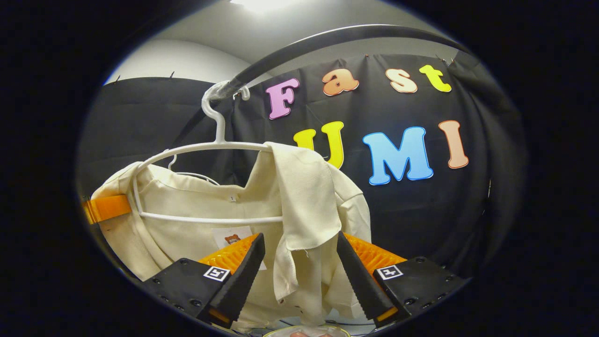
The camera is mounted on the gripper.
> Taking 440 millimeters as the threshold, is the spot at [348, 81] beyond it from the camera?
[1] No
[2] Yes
2
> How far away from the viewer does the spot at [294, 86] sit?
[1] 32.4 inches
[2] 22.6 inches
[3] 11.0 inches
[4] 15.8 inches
1
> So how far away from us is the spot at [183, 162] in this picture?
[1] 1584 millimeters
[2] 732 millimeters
2
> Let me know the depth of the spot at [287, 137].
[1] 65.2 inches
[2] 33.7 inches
2
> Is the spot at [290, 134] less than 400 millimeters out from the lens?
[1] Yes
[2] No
2
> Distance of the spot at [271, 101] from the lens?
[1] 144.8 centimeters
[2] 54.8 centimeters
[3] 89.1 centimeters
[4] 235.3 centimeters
3
